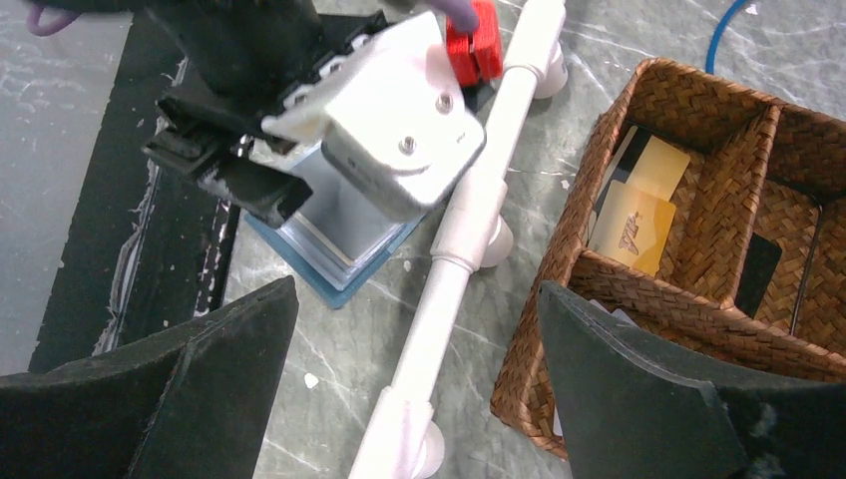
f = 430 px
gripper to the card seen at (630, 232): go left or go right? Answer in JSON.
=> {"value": "right"}
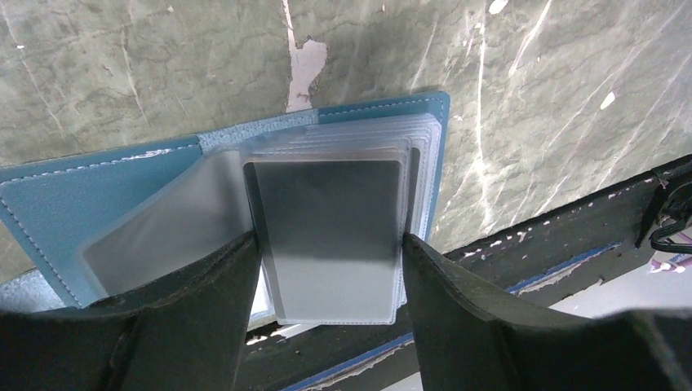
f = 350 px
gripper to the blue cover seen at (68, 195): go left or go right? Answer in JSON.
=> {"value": "left"}
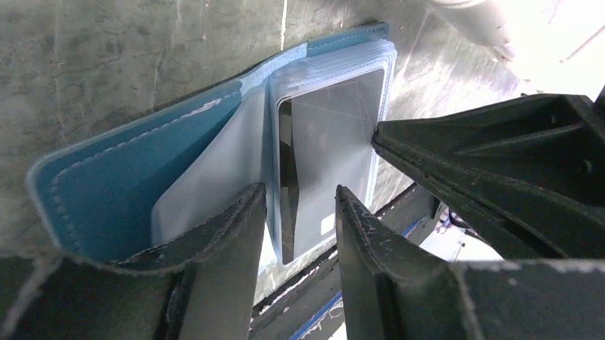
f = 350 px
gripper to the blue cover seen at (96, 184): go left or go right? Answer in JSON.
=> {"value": "left"}
